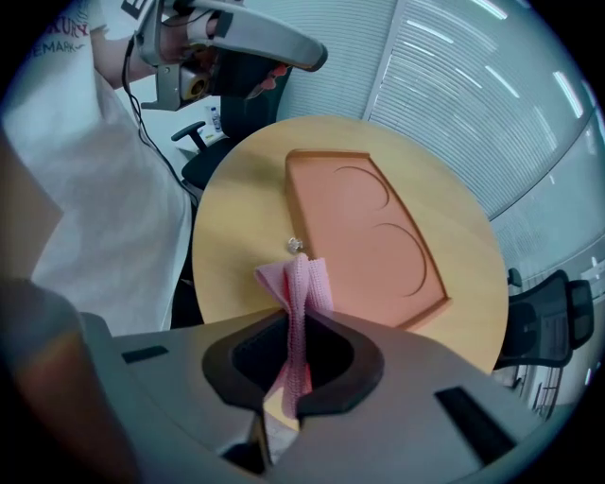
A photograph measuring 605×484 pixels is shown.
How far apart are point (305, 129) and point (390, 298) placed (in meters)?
0.51

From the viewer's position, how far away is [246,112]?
0.69m

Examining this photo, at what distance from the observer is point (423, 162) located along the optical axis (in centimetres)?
41.4

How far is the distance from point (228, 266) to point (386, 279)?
198 mm

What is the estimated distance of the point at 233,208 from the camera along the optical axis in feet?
0.76

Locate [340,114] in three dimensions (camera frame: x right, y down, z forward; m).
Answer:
(0.234, -0.756, 0.686)

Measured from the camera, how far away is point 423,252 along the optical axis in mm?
145

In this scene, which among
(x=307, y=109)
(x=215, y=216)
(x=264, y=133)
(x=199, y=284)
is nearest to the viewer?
(x=199, y=284)

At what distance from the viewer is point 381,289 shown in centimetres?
12.6

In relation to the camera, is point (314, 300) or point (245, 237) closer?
point (314, 300)

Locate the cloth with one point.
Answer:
(298, 283)

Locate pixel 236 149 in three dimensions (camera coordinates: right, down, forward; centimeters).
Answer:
(-16.9, -23.4, 31.6)

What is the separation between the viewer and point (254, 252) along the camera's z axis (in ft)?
0.66

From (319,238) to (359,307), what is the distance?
3.04 inches

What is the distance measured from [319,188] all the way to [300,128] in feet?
1.23

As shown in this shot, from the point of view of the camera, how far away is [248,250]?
0.658 ft

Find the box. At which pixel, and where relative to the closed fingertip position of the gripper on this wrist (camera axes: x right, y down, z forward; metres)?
(369, 236), offset (0.082, -0.056, 0.044)

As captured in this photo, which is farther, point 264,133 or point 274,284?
point 264,133

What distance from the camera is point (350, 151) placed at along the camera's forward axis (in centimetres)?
20.4
